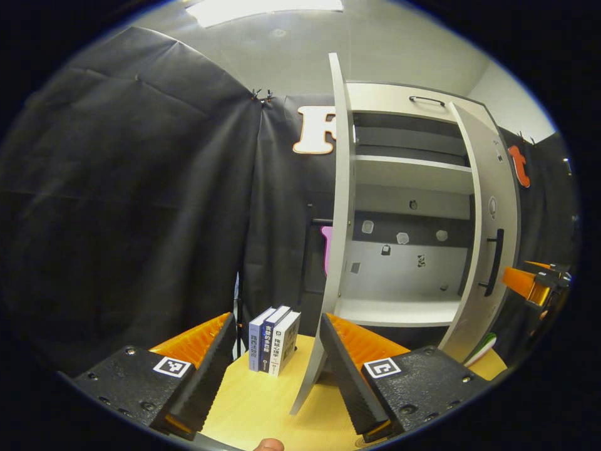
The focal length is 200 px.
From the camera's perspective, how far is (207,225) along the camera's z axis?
24.09 inches

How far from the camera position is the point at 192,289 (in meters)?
0.543

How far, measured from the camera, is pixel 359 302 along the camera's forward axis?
0.584m

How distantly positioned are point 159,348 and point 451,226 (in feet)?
2.824

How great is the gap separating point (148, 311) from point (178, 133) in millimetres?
592

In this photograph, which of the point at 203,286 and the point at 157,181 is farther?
the point at 203,286

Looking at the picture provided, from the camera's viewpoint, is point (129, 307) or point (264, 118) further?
point (264, 118)

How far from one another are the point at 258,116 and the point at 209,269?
0.891 metres

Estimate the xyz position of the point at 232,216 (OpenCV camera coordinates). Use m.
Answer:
(-0.261, -0.041, 0.739)

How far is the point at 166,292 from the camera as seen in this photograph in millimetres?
444

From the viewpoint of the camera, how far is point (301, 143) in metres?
0.844

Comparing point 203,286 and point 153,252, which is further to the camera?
point 203,286

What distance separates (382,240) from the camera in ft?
2.279

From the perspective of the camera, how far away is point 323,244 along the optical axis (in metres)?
0.816

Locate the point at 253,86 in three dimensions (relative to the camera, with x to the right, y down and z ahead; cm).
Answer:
(-26.6, -99.5, 94.6)

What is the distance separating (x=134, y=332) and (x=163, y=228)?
358 mm

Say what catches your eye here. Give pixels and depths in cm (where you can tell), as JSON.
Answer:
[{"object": "table", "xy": [256, 407]}, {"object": "grey cabinet", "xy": [406, 172], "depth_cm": 51.9}]

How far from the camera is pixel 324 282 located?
814mm
